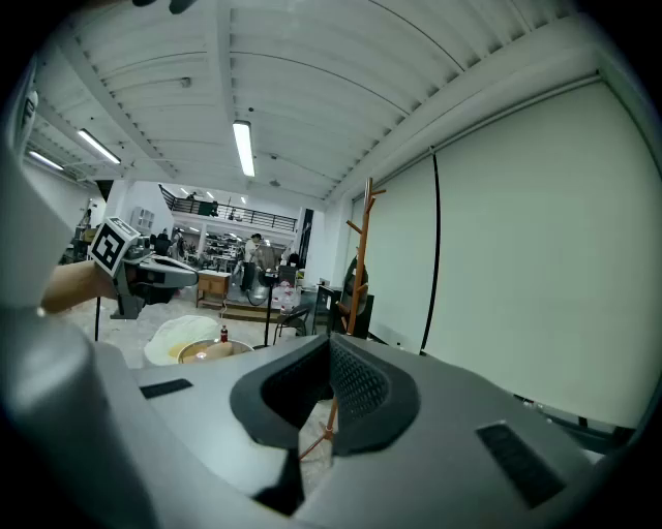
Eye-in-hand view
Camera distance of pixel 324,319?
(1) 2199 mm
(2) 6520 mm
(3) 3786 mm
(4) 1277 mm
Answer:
(4)
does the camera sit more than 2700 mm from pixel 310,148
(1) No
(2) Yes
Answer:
(1)
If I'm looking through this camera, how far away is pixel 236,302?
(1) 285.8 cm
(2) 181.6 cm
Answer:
(1)
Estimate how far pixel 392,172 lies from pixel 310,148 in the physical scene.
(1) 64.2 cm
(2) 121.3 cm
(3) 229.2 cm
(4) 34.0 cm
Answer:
(2)
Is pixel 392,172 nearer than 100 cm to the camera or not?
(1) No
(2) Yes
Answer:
(1)
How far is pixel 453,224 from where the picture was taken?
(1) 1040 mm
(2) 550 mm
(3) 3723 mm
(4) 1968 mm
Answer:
(1)
